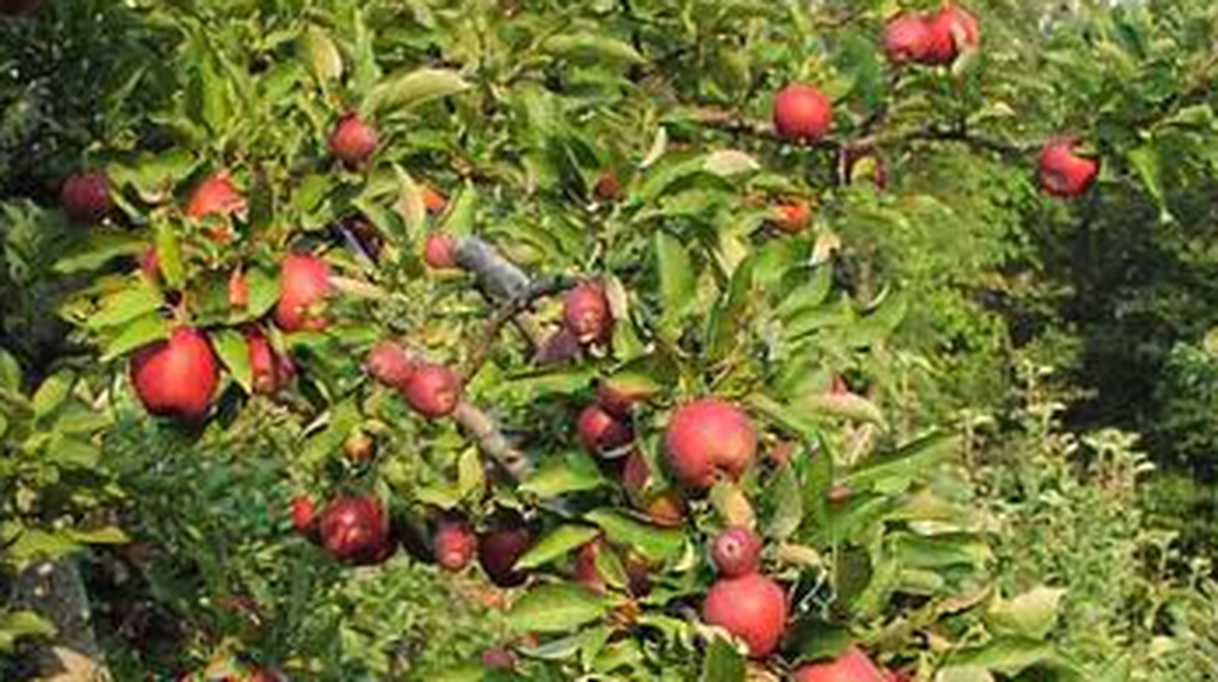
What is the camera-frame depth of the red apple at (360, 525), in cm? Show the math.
Edge pixels: (317, 529), (393, 530)
Real span across the view: about 9.7 cm
Span in the image = sqrt((393 - 317)^2 + (530 - 529)^2) = 76 px
Focal length: about 2230 px
Depth = focal length * real span / span in the image = 2230 * 9.7 / 76 = 284.6 cm
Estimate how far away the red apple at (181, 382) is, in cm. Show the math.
Edge pixels: (184, 327), (184, 425)
Real span across the view: about 11.8 cm
Span in the image = 425 - 327 = 98 px
Depth = focal length * real span / span in the image = 2230 * 11.8 / 98 = 268.5 cm
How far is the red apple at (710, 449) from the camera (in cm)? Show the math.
Edge pixels: (663, 443), (758, 443)
Real span across the view: about 8.9 cm
Span in the image = 758 - 663 = 95 px
Depth = focal length * real span / span in the image = 2230 * 8.9 / 95 = 208.9 cm
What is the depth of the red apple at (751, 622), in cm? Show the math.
Edge pixels: (755, 572), (756, 660)
Real span across the view: about 8.0 cm
Span in the image = sqrt((756 - 755)^2 + (660 - 572)^2) = 88 px
Depth = focal length * real span / span in the image = 2230 * 8.0 / 88 = 202.7 cm
